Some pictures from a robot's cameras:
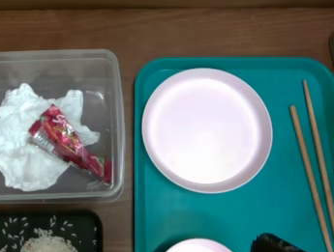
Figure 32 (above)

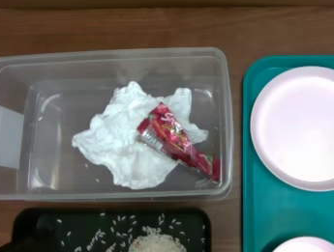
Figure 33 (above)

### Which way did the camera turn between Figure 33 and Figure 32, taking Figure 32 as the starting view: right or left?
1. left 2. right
1

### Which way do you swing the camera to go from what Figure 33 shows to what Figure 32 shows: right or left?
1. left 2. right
2

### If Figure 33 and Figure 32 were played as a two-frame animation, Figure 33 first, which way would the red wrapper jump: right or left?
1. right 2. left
2

